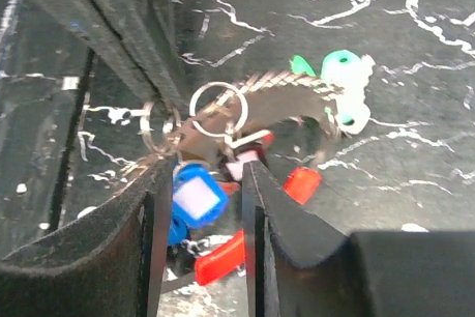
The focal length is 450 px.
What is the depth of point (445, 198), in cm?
23.9
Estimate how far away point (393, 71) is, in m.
0.264
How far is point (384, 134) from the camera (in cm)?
25.4
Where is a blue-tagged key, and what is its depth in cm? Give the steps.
Pixel: (199, 195)
Edges: (200, 165), (200, 228)
Size in the image = 228 - 165 = 63 px
Physical size ≈ 2.6 cm
Depth = focal length × physical size / size in the image = 450 × 2.6 / 63 = 18.6 cm
